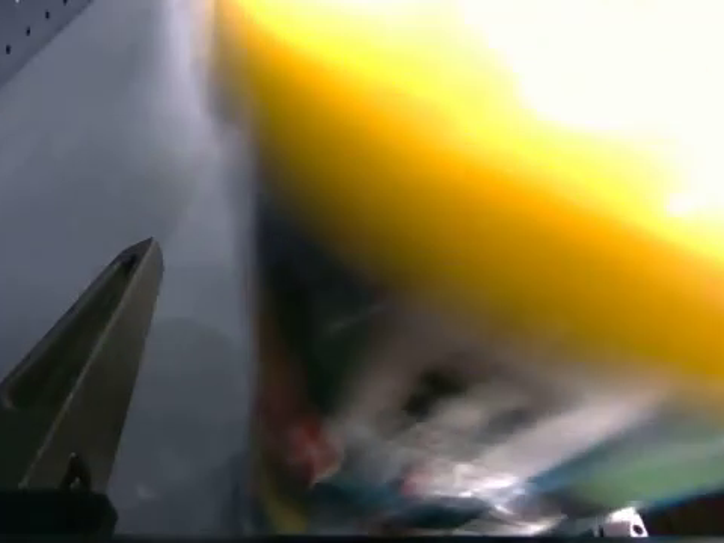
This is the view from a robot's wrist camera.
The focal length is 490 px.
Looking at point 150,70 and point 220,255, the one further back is point 150,70.
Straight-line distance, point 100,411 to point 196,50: 14.4 inches.
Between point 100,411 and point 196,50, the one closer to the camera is point 100,411.
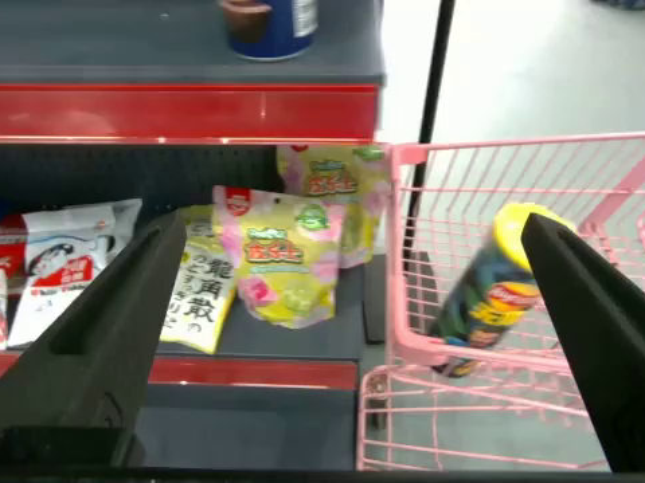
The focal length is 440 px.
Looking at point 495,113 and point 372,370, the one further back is point 495,113.
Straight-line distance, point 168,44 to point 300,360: 17.3 inches.
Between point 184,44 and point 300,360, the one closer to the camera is point 184,44.
